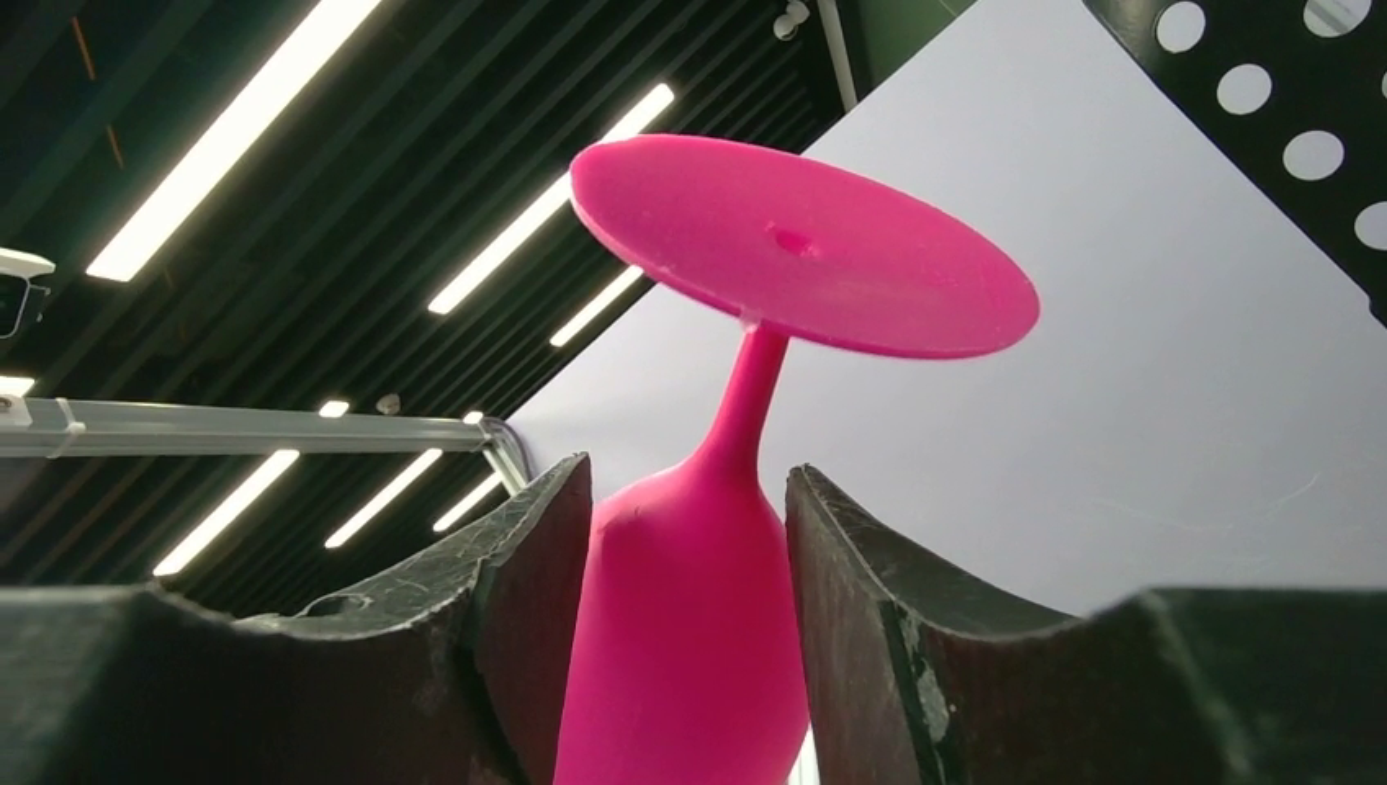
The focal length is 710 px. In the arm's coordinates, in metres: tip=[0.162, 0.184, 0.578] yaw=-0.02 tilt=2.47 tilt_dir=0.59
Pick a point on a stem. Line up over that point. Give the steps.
Stem: at (730, 448)
Going straight down, the gripper lands at: (756, 588)
Gap right in the image ≈ 0.009 m (measured parallel to the ground, though from here the point appears left of the landing spot)
Gap up in the image ≈ -0.013 m (measured parallel to the ground, though from here the point appears above the landing spot)
Image right, in the arm's axes = (cos(yaw), sin(yaw)) = (cos(-0.02), sin(-0.02)) = (1.000, -0.020)
Image up, in the arm's axes = (-sin(yaw), cos(yaw)) = (0.020, 1.000)
Move = gap right × image right + gap up × image up = 0.009 × (1.000, -0.020) + (-0.013) × (0.020, 1.000) = (0.009, -0.013) m
Goal = tip + move = (0.162, 0.184) + (0.009, -0.013) = (0.171, 0.171) m
Distance to move = √(0.009² + (-0.013)²) = 0.016 m
Already lined up (within 0.02 m)? 0.016 < 0.02, so yes
